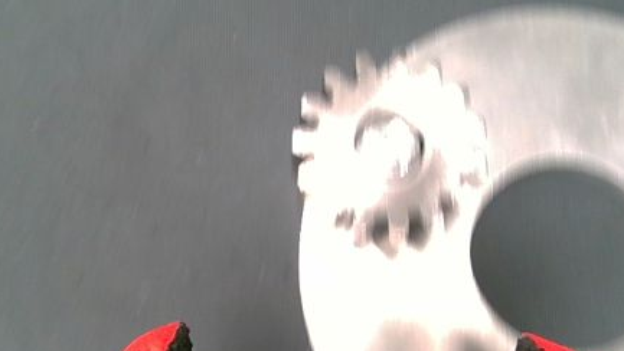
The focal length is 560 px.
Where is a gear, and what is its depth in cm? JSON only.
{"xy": [388, 146], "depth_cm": 12.1}
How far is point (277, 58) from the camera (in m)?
0.16
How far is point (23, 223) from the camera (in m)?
0.15
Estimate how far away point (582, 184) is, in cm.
15.0
